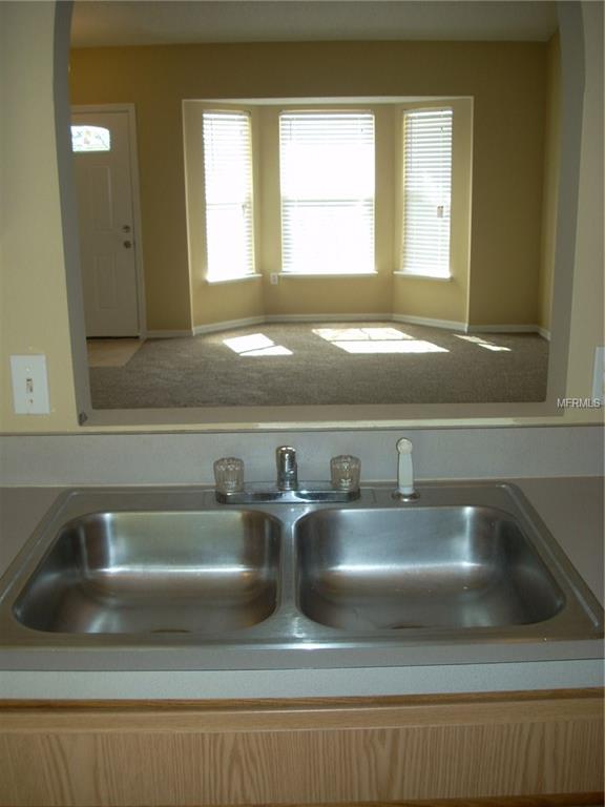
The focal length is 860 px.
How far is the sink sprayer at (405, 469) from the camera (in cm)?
151.1
